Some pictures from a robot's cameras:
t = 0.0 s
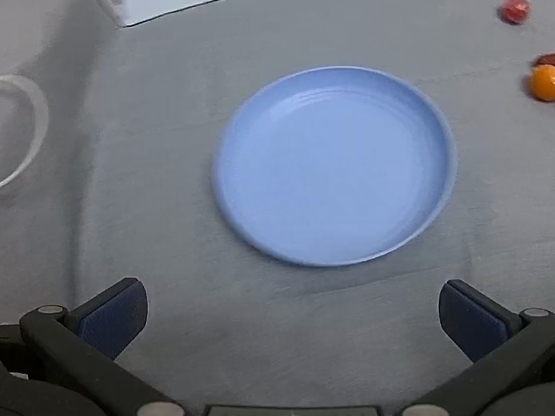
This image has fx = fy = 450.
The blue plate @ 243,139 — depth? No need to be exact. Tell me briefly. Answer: The camera sees the blue plate @ 243,139 at a depth of 41 centimetres.
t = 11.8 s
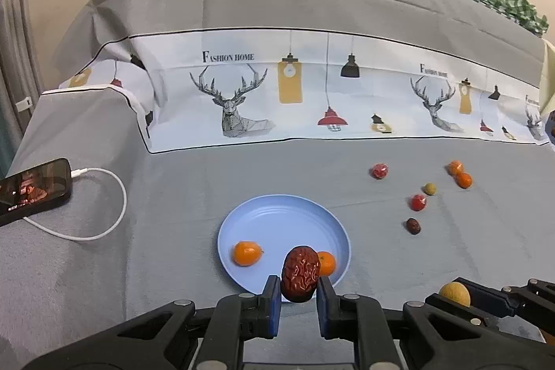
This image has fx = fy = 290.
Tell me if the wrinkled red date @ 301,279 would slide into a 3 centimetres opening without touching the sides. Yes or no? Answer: yes
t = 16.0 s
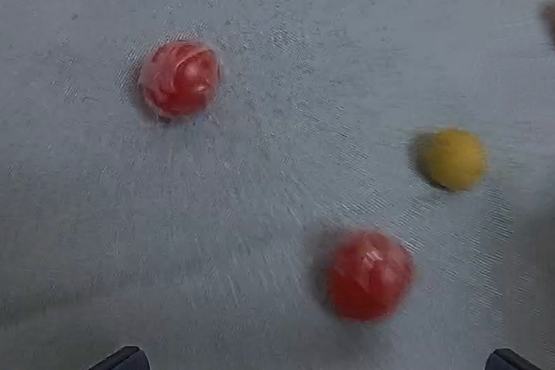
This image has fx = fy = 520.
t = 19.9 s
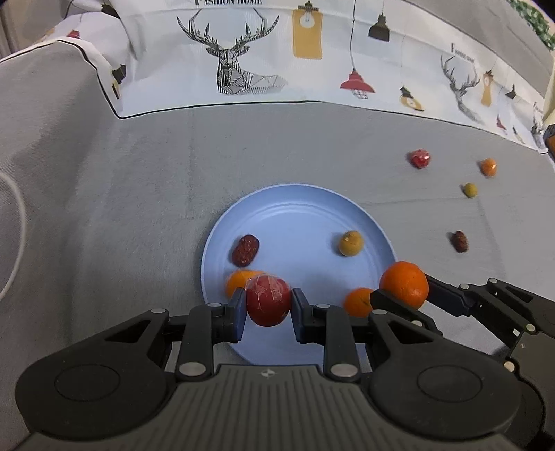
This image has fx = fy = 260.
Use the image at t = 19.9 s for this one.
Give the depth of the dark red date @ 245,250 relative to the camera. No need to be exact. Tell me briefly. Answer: From the lens, the dark red date @ 245,250 is about 24 centimetres away.
